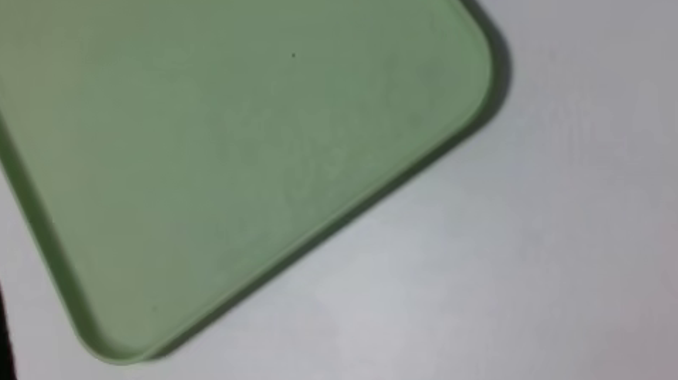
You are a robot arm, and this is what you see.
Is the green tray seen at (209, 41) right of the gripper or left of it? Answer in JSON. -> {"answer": "left"}
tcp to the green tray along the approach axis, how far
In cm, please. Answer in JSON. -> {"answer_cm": 34.3}
